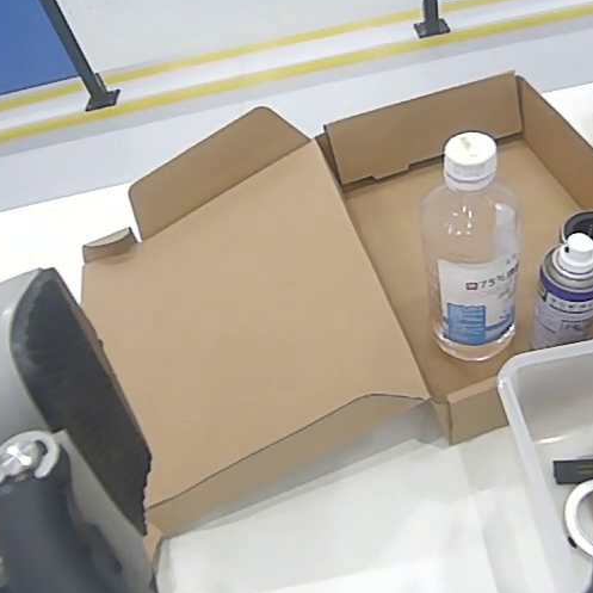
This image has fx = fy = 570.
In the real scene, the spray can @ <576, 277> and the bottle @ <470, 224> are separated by 3.1 in, point to point.
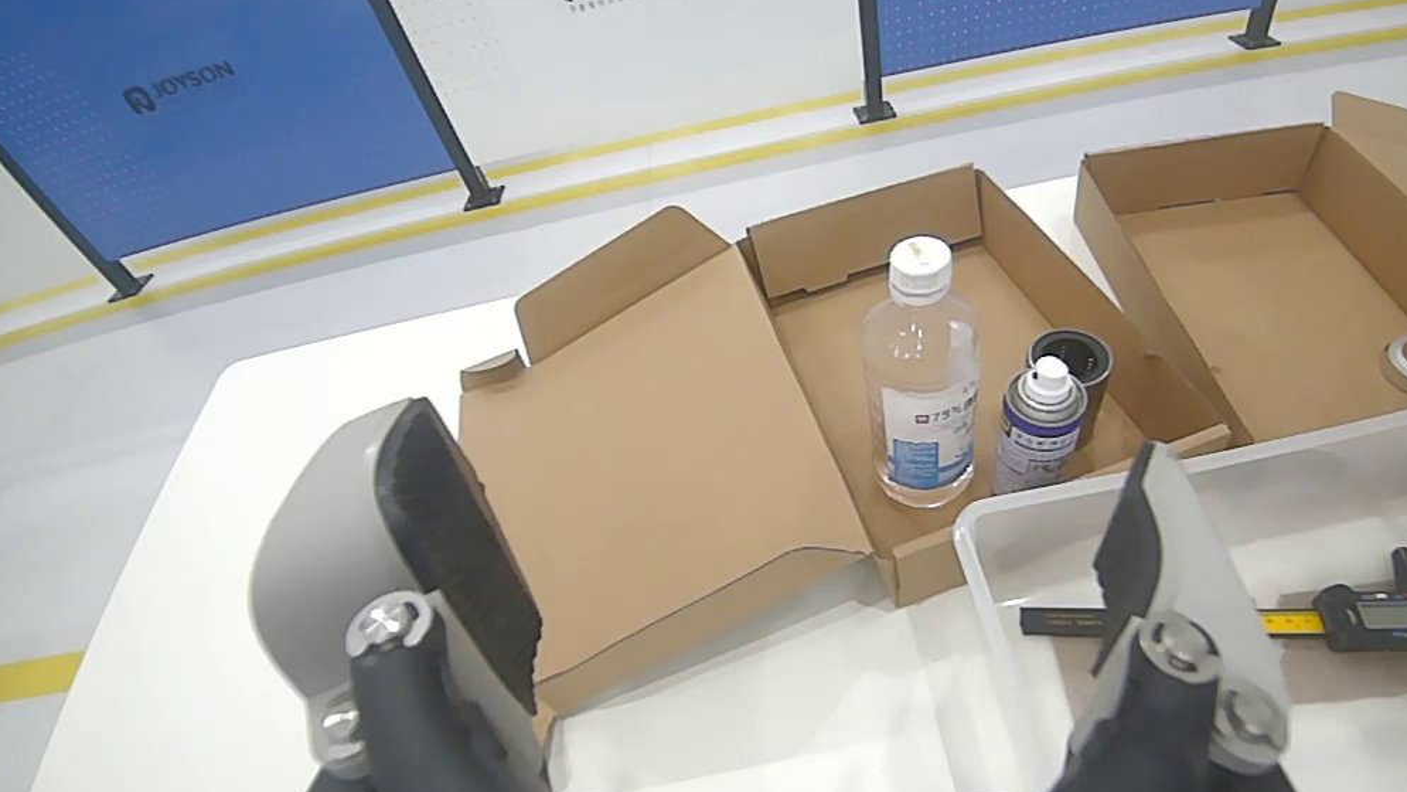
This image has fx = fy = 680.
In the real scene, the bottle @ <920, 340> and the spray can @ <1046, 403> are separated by 3.1 in, point to point.
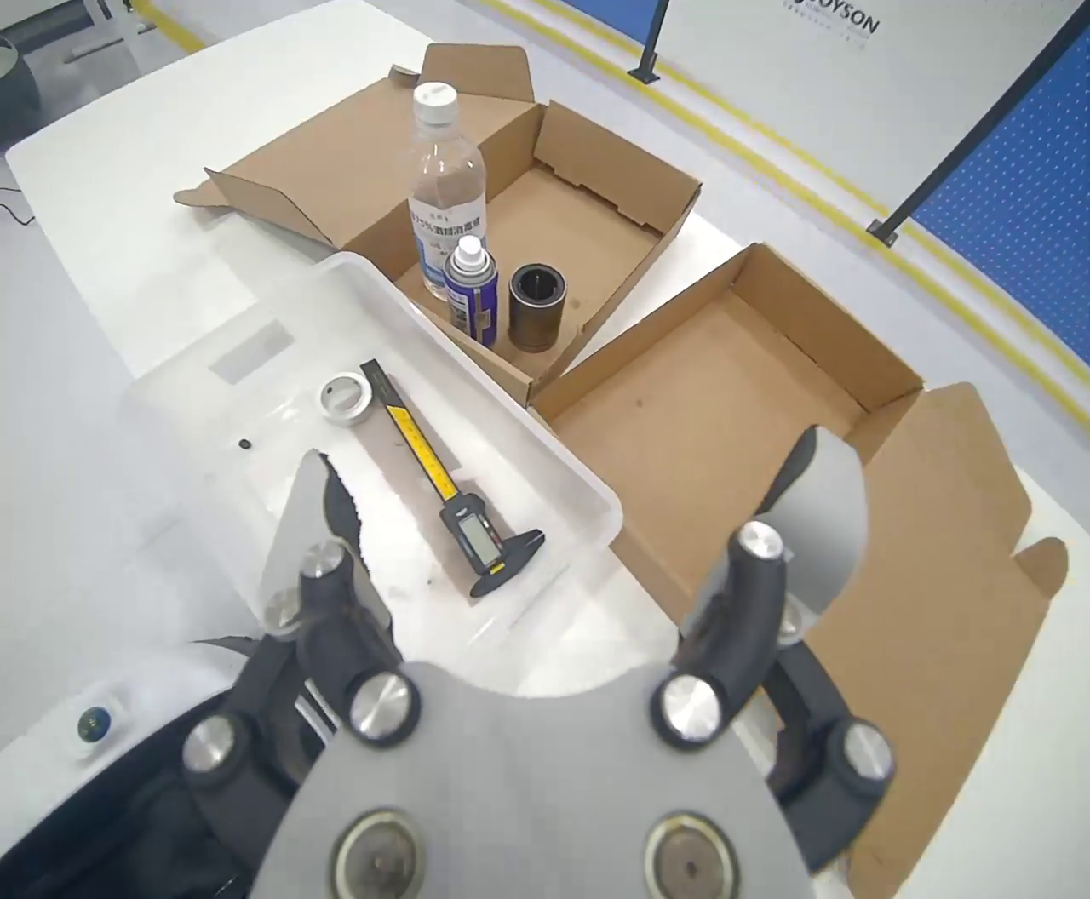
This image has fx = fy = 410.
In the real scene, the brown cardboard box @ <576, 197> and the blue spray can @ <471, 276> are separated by 10.4 in, point to point.
